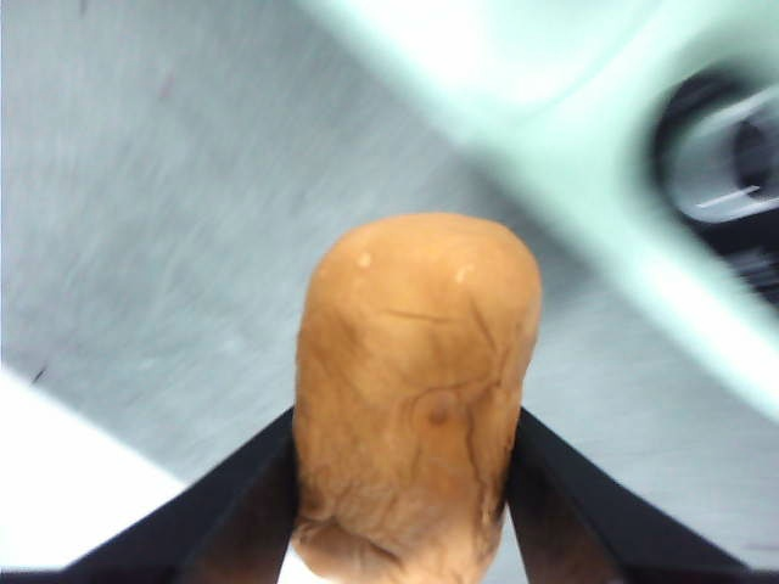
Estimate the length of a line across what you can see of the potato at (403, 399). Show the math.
True size ≈ 4.0 cm
Endpoints: (297, 380), (516, 420)
Apparent size = √((516 - 297)² + (420 - 380)²) = 223 px
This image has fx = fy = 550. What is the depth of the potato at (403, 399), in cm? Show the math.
Depth = focal length · true size / apparent size = 550 · 4.0 / 223 = 9.9 cm
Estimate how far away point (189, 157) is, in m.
0.233
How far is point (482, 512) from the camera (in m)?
0.097
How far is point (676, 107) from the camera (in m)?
0.173
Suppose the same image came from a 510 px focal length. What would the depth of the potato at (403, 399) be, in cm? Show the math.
Depth = focal length · true size / apparent size = 510 · 4.0 / 223 = 9.1 cm
